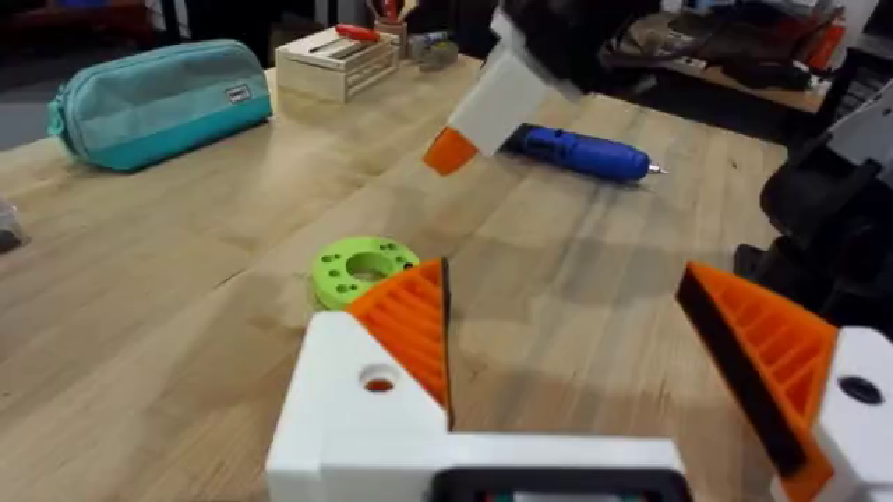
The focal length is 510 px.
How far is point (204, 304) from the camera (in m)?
0.382
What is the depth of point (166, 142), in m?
0.532
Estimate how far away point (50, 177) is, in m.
0.488
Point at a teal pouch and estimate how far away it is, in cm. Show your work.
Location: (159, 96)
Edges: (51, 135), (264, 77)
Size in pixels = √((264 - 51)² + (135 - 77)²) = 221 px
Physical size ≈ 22.5 cm
Distance = focal length × physical size / size in pixels = 510 × 22.5 / 221 = 51.9 cm
